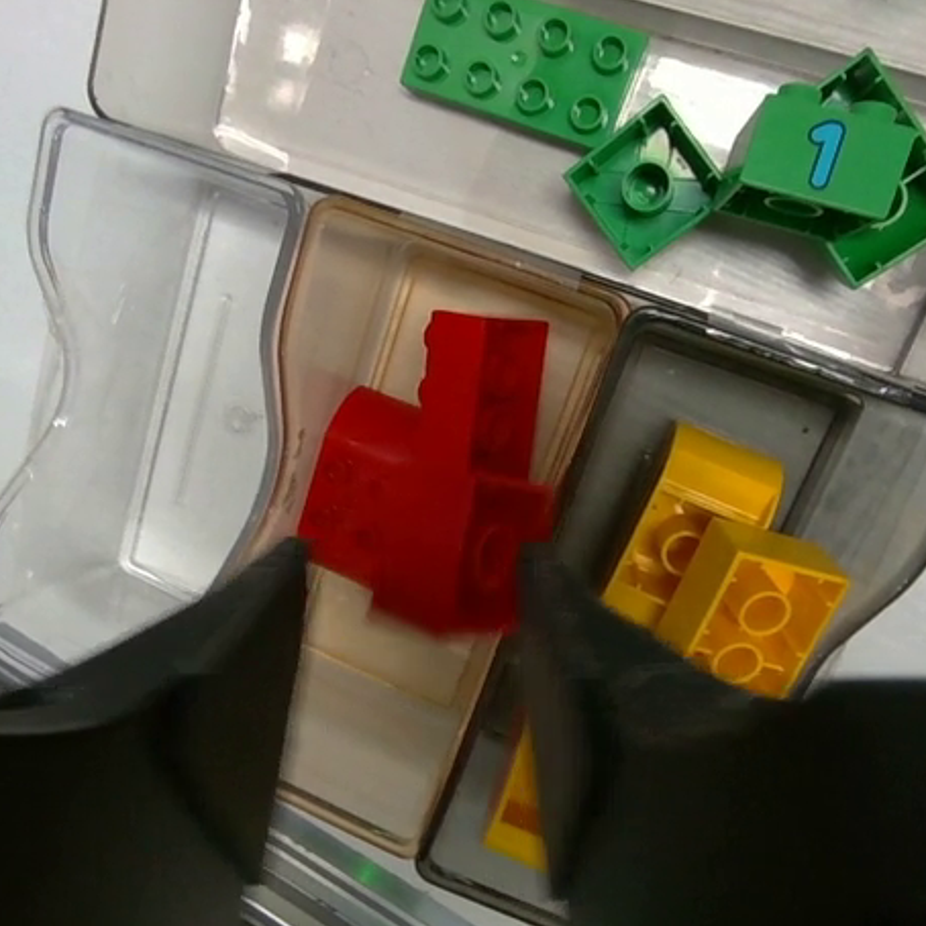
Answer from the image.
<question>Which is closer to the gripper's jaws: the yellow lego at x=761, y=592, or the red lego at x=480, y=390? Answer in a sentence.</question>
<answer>The red lego is nearest.</answer>
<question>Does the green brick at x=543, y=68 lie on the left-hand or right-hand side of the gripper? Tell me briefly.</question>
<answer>Right for the green brick at x=543, y=68.</answer>
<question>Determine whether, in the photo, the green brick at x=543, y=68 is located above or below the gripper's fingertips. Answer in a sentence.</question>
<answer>In the photo, the green brick at x=543, y=68 is above the gripper's fingertips.</answer>
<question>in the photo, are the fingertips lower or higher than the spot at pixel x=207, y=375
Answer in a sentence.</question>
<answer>In the photo, the fingertips appear lower than the spot at pixel x=207, y=375.</answer>
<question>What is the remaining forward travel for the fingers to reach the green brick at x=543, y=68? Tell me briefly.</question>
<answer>144mm along the approach axis.</answer>
